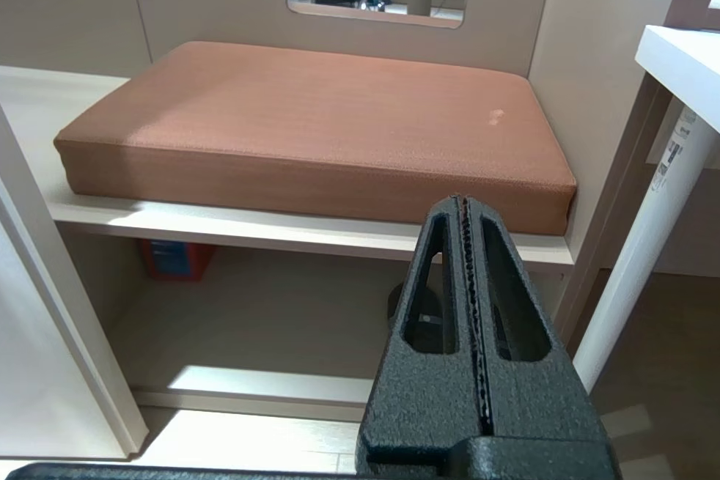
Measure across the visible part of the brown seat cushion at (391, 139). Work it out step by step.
Physical span ≈ 65.9 cm
Edges: (84, 112), (562, 154)
Span in the image = √((562 - 84)² + (154 - 112)²) = 480 px
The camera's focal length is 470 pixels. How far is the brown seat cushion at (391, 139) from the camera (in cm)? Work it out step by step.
Distance = focal length × physical span / span in the image = 470 × 65.9 / 480 = 64.5 cm
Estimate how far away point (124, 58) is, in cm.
95.7
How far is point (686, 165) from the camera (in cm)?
44.8
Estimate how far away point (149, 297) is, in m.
0.961
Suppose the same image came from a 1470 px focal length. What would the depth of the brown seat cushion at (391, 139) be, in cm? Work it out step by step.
Distance = focal length × physical span / span in the image = 1470 × 65.9 / 480 = 201.8 cm
